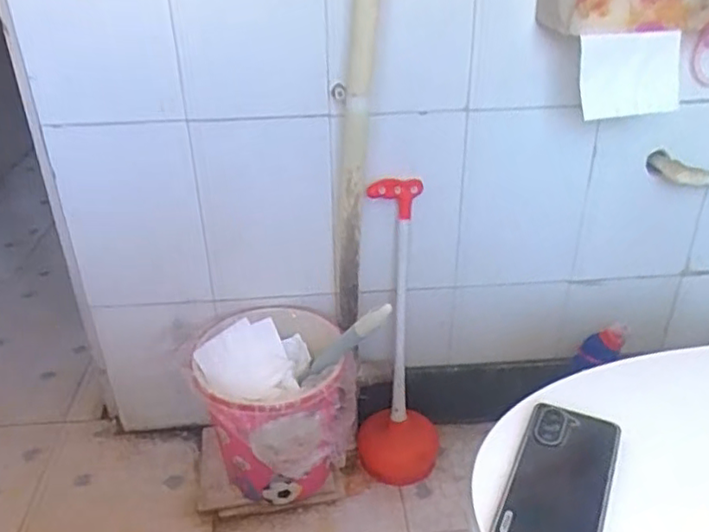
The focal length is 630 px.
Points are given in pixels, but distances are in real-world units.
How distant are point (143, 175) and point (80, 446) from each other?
52.1cm

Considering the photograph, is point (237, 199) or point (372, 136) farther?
point (237, 199)

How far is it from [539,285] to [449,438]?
0.313 meters

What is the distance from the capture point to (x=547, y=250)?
1.024 metres

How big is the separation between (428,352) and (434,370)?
0.039m

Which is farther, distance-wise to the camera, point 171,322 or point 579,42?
point 171,322

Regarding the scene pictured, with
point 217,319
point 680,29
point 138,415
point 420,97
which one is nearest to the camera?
point 680,29

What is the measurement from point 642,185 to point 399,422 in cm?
54.3

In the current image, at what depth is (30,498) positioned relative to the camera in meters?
1.059

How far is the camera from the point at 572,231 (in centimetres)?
100.7

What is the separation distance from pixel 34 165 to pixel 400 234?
3.471 feet

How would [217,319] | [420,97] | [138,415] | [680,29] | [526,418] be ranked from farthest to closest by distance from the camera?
1. [138,415]
2. [217,319]
3. [420,97]
4. [680,29]
5. [526,418]

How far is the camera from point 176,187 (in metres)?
1.038

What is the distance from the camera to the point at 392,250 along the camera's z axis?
0.996 meters

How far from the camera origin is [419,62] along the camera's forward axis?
836 millimetres

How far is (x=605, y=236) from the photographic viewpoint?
3.366ft

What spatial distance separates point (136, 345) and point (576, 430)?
744 mm

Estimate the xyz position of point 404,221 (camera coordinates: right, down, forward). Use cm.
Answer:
(7.5, -6.7, 95.5)

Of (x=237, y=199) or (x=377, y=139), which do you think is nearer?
(x=377, y=139)

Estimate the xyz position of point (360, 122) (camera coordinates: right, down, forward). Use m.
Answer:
(0.008, -0.199, 0.872)

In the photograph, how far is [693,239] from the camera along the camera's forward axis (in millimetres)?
1050

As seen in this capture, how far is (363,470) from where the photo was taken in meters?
1.068

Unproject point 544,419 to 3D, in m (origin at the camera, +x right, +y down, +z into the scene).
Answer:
(0.172, 0.139, 0.573)
